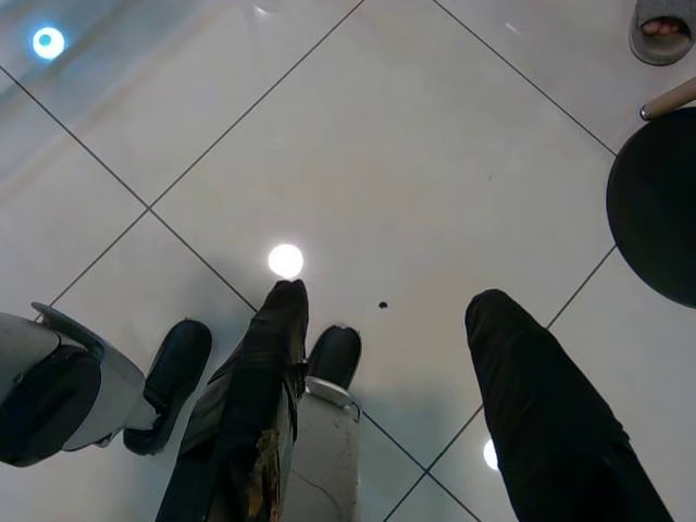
**Question:** Estimate, in the real 3D scene, the distance from the spot at pixel (224, 76) to the spot at pixel (211, 264).
(A) 19.2 cm
(B) 7.7 cm
(C) 30.5 cm
(D) 12.1 cm
**Answer:** (C)

**Question:** Give me the depth of the spot at pixel (19, 402).
(A) 82.9 cm
(B) 58.3 cm
(C) 40.9 cm
(D) 28.7 cm
**Answer:** (D)

**Question:** Could you estimate how far the spot at pixel (448, 33) is from the camera?
(A) 39.2 cm
(B) 135.1 cm
(C) 72.7 cm
**Answer:** (C)

**Question:** How far is the spot at pixel (156, 120) from where the picture was taken?
(A) 131.9 cm
(B) 69.8 cm
(C) 249.0 cm
**Answer:** (B)

**Question:** Depth estimate for the spot at pixel (139, 222), please.
(A) 67.8 cm
(B) 250.6 cm
(C) 35.3 cm
(D) 130.3 cm
**Answer:** (A)

**Question:** Compute the depth of the spot at pixel (211, 264) in camera coordinates.
(A) 67.1 cm
(B) 30.5 cm
**Answer:** (A)

**Question:** The spot at pixel (224, 76) is how far from the camera?
(A) 71.1 cm
(B) 141.3 cm
(C) 280.9 cm
(D) 35.8 cm
**Answer:** (A)

